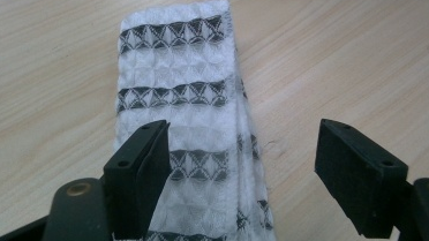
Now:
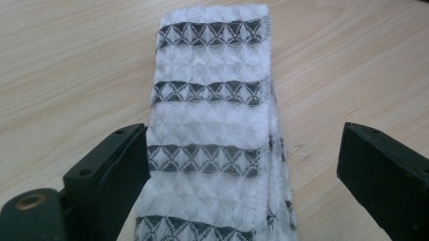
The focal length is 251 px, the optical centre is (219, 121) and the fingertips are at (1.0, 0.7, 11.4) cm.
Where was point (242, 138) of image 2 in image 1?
[209, 141]
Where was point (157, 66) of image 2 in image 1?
[120, 73]
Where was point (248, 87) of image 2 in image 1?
[213, 86]
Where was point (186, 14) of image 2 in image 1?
[144, 16]
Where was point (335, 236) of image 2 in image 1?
[314, 231]
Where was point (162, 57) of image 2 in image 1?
[124, 63]
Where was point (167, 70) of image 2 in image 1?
[130, 77]
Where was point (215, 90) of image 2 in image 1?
[179, 93]
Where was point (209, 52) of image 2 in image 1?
[172, 54]
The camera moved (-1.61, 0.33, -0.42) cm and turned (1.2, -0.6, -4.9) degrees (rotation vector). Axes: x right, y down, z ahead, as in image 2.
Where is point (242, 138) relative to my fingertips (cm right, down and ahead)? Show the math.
In image 1: (209, 141)
Lens distortion: small
Corrected for the turn = (209, 141) rotated by (-1.2, 0.6, 4.9) degrees = (210, 145)
Shift in x = 210 - 242 = -32 px
Pixels from centre = 210 - 219 = -9 px
Depth = (focal length * move right - pixels from centre * move ahead) / shift = (251 * (-1.61) - (-9) * (-0.42)) / (-32) = (-404.11 - 3.78) / (-32) = -407.89 / (-32) = 12.7 cm
Right of the camera = (x - centre x) * depth / focal length = (242 - 219) * 12.7 / 251 = 1.2 cm
Down from the camera = (y - centre y) * depth / focal length = (138 - 121) * 12.7 / 251 = 0.9 cm
From the fingertips = (right, down, depth) - fingertips = (1.2, 0.9, 12.7) - (1.0, 0.7, 11.4) = (0.2, 0.2, 1.3) cm
If I closed now, would that point be between the fingertips? maybe
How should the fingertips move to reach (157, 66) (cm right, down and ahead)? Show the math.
In image 1: (120, 73)
Lens distortion: small
Corrected for the turn = (120, 73) rotated by (-1.2, 0.6, 4.9) degrees = (128, 71)
Shift in x = 128 - 157 = -29 px
Pixels from centre = 128 - 219 = -91 px
Depth = (focal length * move right - pixels from centre * move ahead) / shift = (251 * (-1.61) - (-91) * (-0.42)) / (-29) = (-404.11 - 38.22) / (-29) = -442.33 / (-29) = 15.3 cm
Right of the camera = (x - centre x) * depth / focal length = (157 - 219) * 15.3 / 251 = -3.8 cm
Down from the camera = (y - centre y) * depth / focal length = (66 - 121) * 15.3 / 251 = -3.4 cm
From the fingertips = (right, down, depth) - fingertips = (-3.8, -3.4, 15.3) - (1.0, 0.7, 11.4) = (-4.8, -4.1, 3.9) cm
If I closed now, would that point be between the fingertips? no
